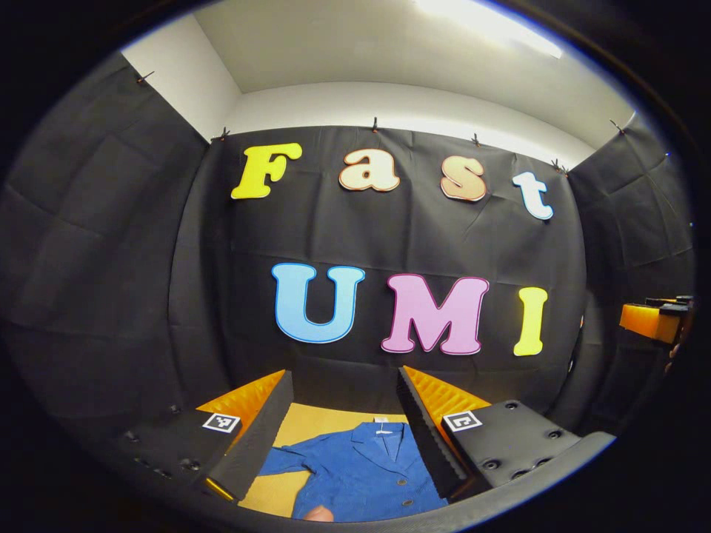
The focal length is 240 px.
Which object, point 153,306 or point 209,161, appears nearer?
point 153,306

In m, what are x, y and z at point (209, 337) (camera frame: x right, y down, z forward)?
(-0.629, 0.349, 0.840)

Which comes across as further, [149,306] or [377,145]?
[377,145]

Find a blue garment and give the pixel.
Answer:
(358, 474)

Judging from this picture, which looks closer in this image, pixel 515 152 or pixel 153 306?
pixel 153 306

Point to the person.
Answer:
(318, 513)

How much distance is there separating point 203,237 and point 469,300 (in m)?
1.111

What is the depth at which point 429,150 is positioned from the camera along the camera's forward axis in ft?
3.082

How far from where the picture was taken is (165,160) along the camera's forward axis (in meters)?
0.709

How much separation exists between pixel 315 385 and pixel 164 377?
0.664 metres

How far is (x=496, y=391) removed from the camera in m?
0.637

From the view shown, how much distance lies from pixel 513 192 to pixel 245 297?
1242 mm

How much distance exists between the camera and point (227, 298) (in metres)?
0.863

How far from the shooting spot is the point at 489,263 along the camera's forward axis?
0.772m

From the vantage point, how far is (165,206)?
75.5 centimetres

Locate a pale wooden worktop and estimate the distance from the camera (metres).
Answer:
(306, 426), 0.625 metres

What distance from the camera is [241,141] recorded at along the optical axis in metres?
1.004

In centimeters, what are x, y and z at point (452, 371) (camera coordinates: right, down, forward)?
(35.1, 41.7, 71.5)

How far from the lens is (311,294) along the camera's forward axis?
842 mm

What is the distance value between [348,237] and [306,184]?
32.9cm
